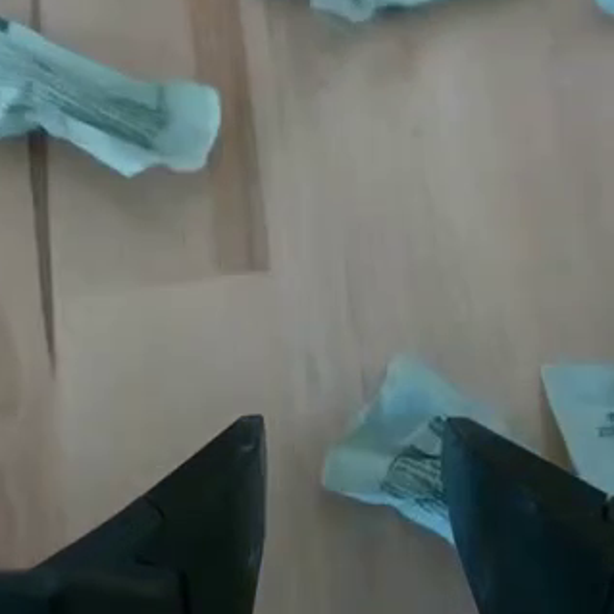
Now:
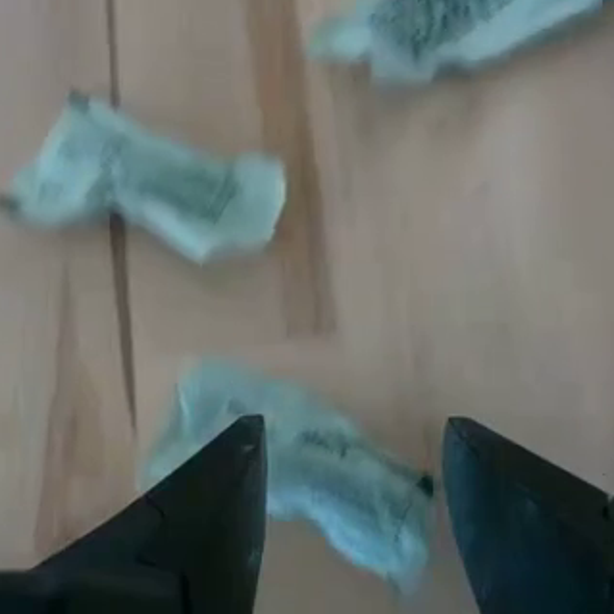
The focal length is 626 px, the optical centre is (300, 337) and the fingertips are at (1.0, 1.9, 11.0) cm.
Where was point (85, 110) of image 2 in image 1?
[3, 33]
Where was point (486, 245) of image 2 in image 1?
[420, 185]
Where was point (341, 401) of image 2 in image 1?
[273, 340]
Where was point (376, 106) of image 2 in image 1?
[313, 42]
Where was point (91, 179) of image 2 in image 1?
[8, 102]
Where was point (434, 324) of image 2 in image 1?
[367, 263]
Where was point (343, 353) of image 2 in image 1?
[276, 287]
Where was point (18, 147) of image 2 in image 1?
out of view
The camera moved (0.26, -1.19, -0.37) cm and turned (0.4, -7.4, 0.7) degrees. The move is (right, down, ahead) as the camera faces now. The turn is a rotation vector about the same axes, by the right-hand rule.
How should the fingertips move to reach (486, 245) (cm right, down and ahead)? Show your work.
Match in image 1: (420, 185)
Lens distortion: small
With the camera's turn undone = (420, 185) rotated by (-0.4, 7.4, -0.7) degrees = (504, 183)
Disparity in y = 183 - 245 = -62 px
Pixels from centre = 183 - 337 = -154 px
Depth = (focal length * move down - pixels from centre * move ahead) / disparity = (626 * (-1.19) - (-154) * (-0.37)) / (-62) = (-744.94 - 56.98) / (-62) = -801.92 / (-62) = 12.9 cm
Right of the camera = (x - centre x) * depth / focal length = (486 - 300) * 12.9 / 626 = 3.8 cm
Down from the camera = (y - centre y) * depth / focal length = (245 - 337) * 12.9 / 626 = -1.9 cm
Offset = (right, down, depth) - fingertips = (3.8, -1.9, 12.9) - (1.0, 1.9, 11.0) = (2.8, -3.8, 1.9) cm
Would closing now pinch that exact spot? no
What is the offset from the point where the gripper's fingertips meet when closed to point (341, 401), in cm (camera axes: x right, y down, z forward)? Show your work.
Match in image 1: (273, 340)
Lens distortion: small
With the camera's turn undone = (273, 340) rotated by (-0.4, 7.4, -0.7) degrees = (354, 344)
Disparity in y = 344 - 401 = -57 px
Pixels from centre = 344 - 337 = 7 px
Depth = (focal length * move down - pixels from centre * move ahead) / disparity = (626 * (-1.19) - 7 * (-0.37)) / (-57) = (-744.94 - (-2.59)) / (-57) = -742.35 / (-57) = 13.0 cm
Right of the camera = (x - centre x) * depth / focal length = (341 - 300) * 13.0 / 626 = 0.9 cm
Down from the camera = (y - centre y) * depth / focal length = (401 - 337) * 13.0 / 626 = 1.3 cm
Offset = (right, down, depth) - fingertips = (0.9, 1.3, 13.0) - (1.0, 1.9, 11.0) = (-0.1, -0.6, 2.0) cm
Would closing now pinch that exact spot? no
